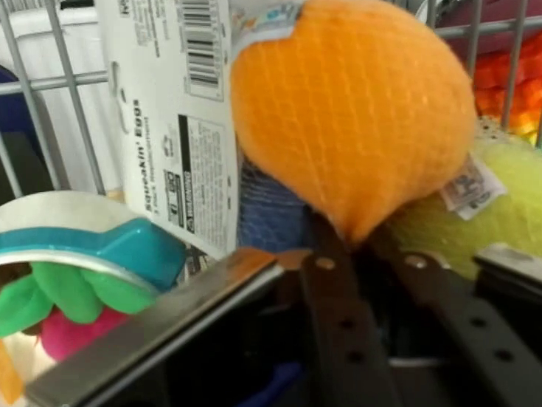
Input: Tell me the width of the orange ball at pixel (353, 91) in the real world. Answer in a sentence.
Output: The real-world width of the orange ball at pixel (353, 91) is close to 60 millimeters.
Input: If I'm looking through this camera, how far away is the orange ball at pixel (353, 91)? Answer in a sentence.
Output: From the viewpoint of this photo, the orange ball at pixel (353, 91) is 140 millimeters away.
